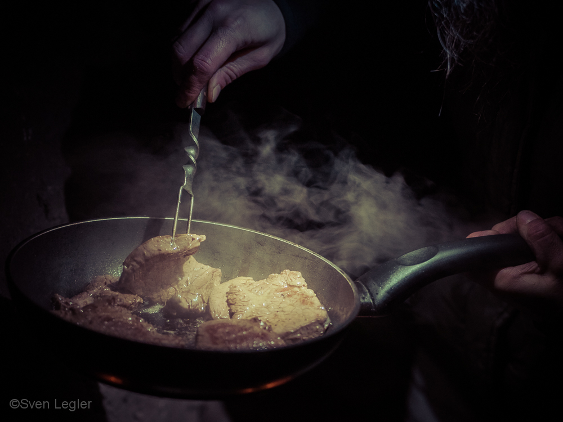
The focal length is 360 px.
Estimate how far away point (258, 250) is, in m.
0.388
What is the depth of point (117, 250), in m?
0.377
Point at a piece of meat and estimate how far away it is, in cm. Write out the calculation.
Position in the image: (110, 313)
Endpoints: (55, 295), (184, 342)
Span in the image = √((184 - 55)² + (342 - 295)²) = 137 px
Physical span ≈ 10.8 cm
Depth = focal length · physical span / span in the image = 360 · 10.8 / 137 = 28.4 cm
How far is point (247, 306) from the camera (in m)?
0.327
